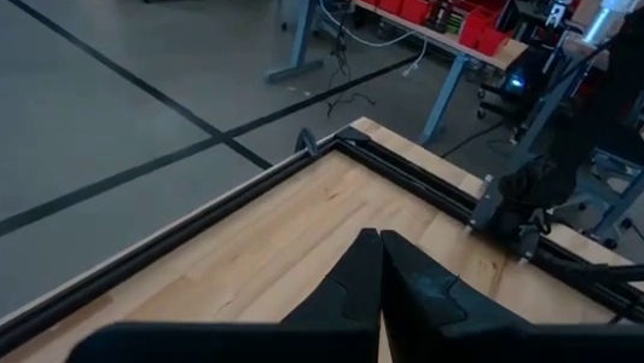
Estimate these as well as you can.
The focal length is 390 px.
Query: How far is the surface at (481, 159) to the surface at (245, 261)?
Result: 2.60 meters.
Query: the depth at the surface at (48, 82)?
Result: 2.34 meters.
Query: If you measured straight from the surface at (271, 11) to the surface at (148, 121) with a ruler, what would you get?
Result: 2.74 meters.
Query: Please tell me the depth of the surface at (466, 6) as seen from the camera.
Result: 2.24 meters.
